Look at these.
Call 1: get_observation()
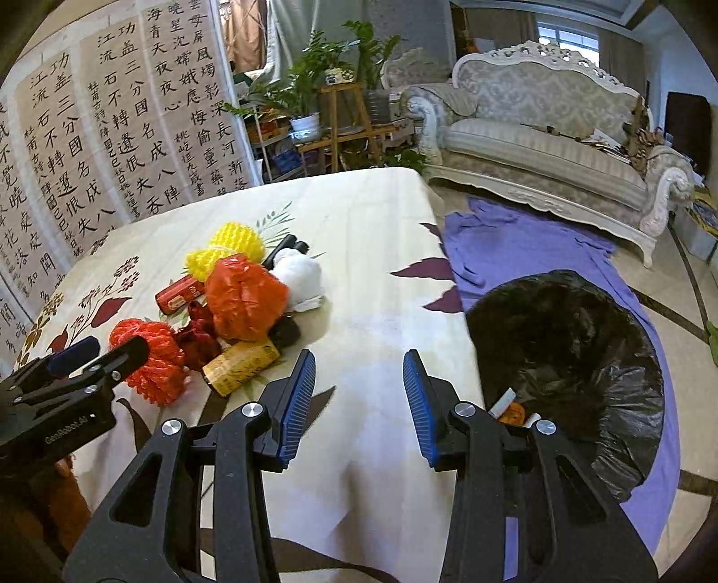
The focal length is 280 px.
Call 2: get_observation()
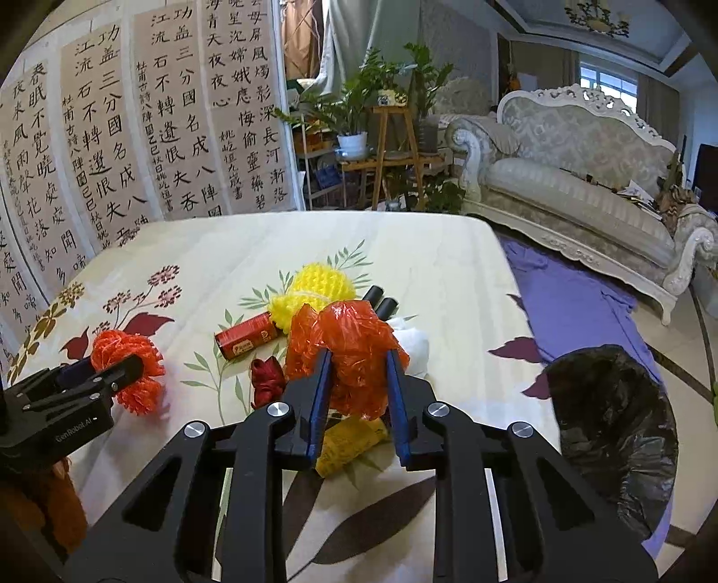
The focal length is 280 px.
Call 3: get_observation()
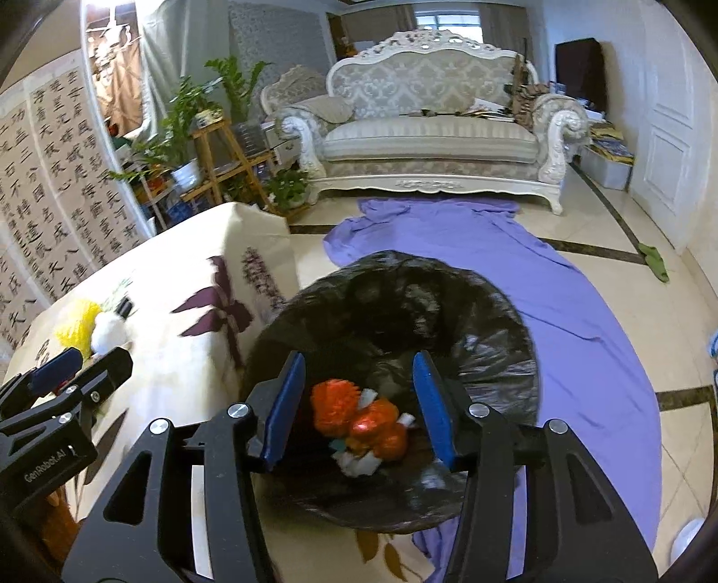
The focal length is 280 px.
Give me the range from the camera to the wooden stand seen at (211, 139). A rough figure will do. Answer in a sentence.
It's 112 cm away.
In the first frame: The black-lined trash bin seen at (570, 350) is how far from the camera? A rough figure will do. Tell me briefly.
Close to 28 cm.
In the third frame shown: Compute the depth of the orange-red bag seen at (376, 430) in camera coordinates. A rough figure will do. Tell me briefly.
Looks like 27 cm.
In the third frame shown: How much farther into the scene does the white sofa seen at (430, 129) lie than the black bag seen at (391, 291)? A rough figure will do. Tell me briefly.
Approximately 95 cm.
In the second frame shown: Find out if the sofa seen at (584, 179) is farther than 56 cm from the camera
Yep
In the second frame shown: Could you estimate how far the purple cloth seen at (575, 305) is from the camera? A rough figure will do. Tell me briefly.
Depth: 103 cm.
